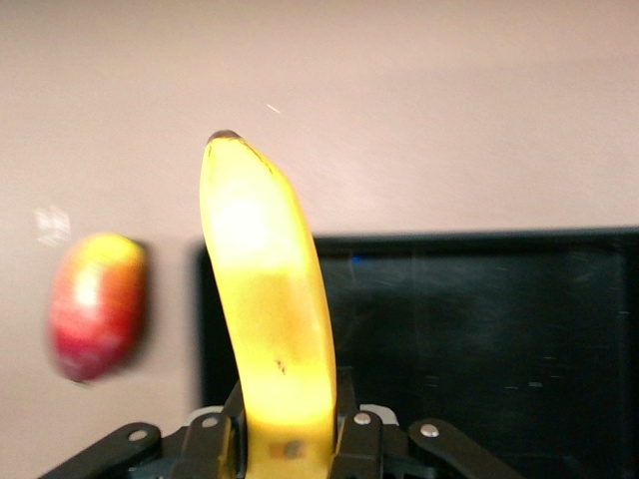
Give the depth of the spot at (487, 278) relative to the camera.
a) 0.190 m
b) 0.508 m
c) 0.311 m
c)
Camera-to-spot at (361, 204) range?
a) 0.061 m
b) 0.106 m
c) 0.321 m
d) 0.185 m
c)
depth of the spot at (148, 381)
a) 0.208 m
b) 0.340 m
b)
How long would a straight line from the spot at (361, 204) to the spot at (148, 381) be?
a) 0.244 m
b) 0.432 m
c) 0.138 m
a)
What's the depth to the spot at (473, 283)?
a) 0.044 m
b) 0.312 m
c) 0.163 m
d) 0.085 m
b)
